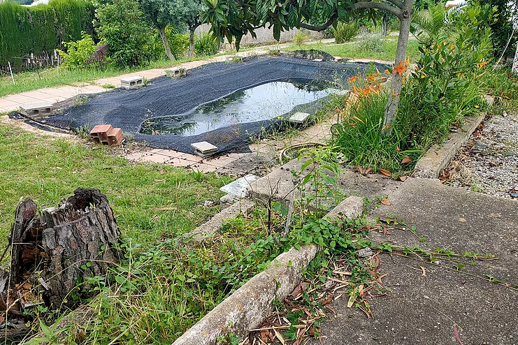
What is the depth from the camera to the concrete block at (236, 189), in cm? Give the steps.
Edges: (221, 191), (256, 176)
True size across the line of sight ≈ 34.7 cm
Apparent size = √((256 − 221)² + (191 − 176)²) = 38 px
Focal length ≈ 430 px
Distance = focal length × true size / apparent size = 430 × 34.7 / 38 = 392.7 cm
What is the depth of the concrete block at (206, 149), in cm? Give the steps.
Edges: (194, 152), (217, 147)
True size across the line of sight ≈ 29.2 cm
Apparent size = √((217 − 194)² + (152 − 147)²) = 24 px
Distance = focal length × true size / apparent size = 430 × 29.2 / 24 = 523.2 cm
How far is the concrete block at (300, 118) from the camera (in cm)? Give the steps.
Edges: (289, 117), (308, 120)
True size across the line of sight ≈ 27.1 cm
Apparent size = √((308 − 289)² + (120 − 117)²) = 19 px
Distance = focal length × true size / apparent size = 430 × 27.1 / 19 = 613.3 cm
